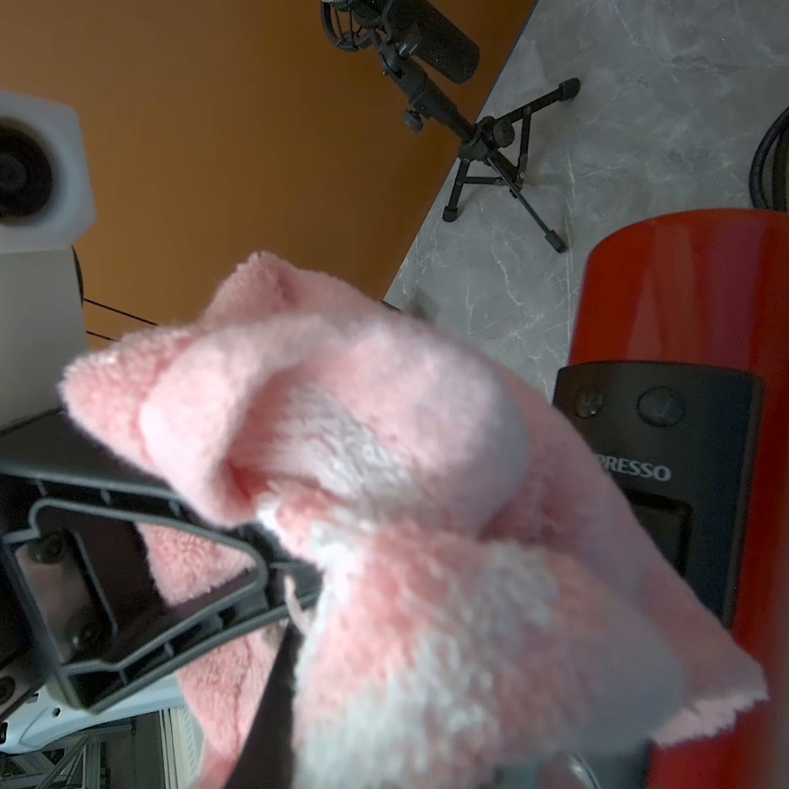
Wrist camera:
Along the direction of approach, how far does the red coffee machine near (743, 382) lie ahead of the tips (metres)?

Still 0.062m.

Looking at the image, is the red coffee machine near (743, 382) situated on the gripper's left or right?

From what I can see, right.

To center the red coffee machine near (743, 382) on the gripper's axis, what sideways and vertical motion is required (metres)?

Shift 0.127m right and 0.027m up.

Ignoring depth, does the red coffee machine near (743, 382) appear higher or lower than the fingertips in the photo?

In the photo, the red coffee machine near (743, 382) appears higher than the fingertips.

